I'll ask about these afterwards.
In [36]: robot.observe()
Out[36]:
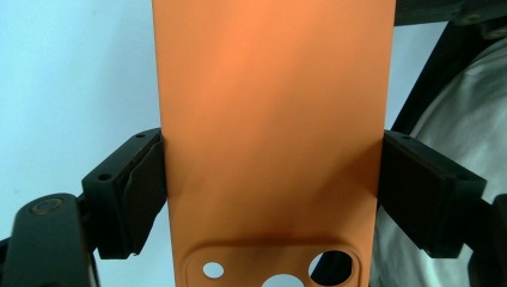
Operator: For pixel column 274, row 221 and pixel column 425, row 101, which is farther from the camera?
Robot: pixel column 425, row 101
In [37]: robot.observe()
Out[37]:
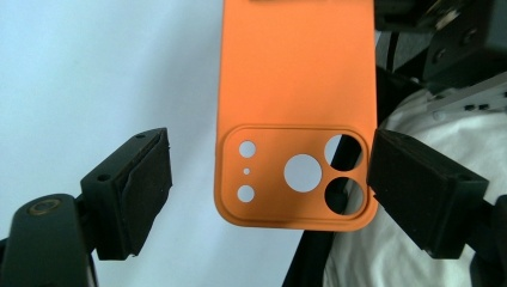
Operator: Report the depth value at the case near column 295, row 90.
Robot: 122 millimeters
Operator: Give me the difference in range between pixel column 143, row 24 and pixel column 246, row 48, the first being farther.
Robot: 112 millimeters
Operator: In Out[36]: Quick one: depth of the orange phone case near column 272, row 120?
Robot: 79 millimeters
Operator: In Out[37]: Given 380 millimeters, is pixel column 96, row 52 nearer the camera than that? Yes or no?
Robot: yes
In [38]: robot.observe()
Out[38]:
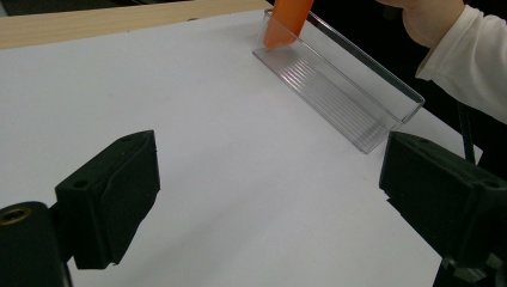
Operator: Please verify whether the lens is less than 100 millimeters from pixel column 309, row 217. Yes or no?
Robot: no
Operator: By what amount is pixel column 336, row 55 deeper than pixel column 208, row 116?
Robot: 122 millimeters
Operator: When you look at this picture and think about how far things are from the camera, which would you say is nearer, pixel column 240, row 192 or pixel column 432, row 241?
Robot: pixel column 432, row 241
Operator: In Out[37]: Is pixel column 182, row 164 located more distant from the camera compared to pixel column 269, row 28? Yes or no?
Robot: yes
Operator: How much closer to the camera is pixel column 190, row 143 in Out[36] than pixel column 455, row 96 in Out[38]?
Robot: 290 millimeters
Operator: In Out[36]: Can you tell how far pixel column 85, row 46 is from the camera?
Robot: 192 millimeters
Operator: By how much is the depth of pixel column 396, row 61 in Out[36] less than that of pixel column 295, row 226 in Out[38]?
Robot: 42 millimeters
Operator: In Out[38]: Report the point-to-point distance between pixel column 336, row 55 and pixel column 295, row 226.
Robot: 314 millimeters
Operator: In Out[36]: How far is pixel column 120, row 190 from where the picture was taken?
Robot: 62 millimeters
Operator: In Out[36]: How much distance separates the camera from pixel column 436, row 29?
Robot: 228 millimeters
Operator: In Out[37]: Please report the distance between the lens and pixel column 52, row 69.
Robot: 220 millimeters
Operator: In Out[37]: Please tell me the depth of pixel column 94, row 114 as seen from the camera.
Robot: 227 millimeters
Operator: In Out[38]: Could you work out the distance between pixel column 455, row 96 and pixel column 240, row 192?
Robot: 341 millimeters
